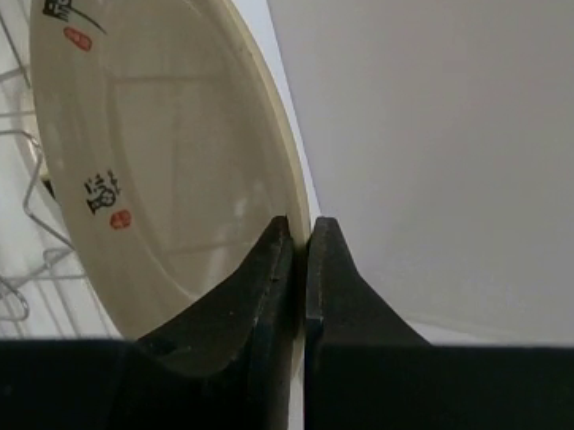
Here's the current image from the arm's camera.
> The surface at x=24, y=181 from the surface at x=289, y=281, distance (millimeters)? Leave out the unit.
327
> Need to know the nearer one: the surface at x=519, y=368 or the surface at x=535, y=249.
surface at x=519, y=368
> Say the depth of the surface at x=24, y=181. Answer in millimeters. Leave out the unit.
390
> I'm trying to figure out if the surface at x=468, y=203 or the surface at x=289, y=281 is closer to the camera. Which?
surface at x=289, y=281
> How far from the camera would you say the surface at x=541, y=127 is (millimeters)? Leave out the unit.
489
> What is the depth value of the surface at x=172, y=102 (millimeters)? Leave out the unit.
195
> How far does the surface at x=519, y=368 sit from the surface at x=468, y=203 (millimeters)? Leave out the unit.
558
